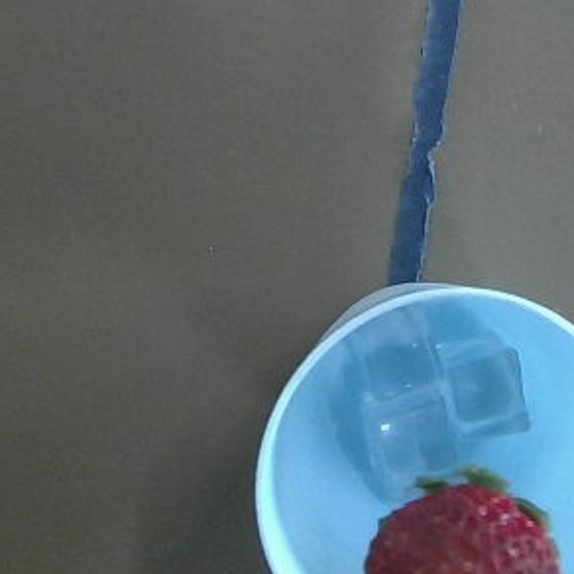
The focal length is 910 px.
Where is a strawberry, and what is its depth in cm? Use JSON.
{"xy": [460, 555], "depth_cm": 14.5}
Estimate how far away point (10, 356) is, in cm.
25.0
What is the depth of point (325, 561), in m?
0.197
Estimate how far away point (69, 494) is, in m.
0.251
